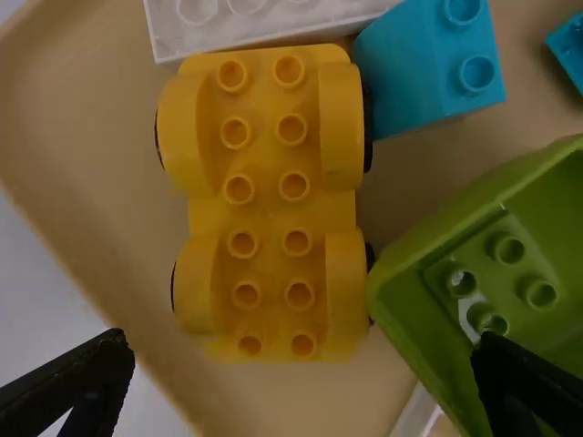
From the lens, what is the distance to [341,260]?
9.7cm

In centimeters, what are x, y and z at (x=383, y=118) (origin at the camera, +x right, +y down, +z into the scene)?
(2.6, -3.2, 11.1)

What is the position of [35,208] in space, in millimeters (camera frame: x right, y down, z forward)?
(-97, -5, 129)

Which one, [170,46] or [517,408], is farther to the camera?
[170,46]

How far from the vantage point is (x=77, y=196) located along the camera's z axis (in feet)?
0.439

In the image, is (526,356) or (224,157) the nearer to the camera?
(526,356)

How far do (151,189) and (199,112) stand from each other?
0.048m

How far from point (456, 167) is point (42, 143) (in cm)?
15.2

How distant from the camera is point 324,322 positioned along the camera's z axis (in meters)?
0.104

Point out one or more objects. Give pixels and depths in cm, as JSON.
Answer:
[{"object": "wooden tray", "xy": [82, 183], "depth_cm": 13.3}]

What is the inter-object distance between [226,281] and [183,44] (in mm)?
77

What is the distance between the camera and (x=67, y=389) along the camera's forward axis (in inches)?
2.76

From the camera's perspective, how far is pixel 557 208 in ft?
0.315

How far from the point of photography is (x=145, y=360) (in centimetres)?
13.0

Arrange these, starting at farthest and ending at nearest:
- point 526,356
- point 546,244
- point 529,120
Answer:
1. point 529,120
2. point 546,244
3. point 526,356

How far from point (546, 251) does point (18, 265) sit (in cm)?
18.6

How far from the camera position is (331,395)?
0.137 m

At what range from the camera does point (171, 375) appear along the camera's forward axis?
5.31 inches
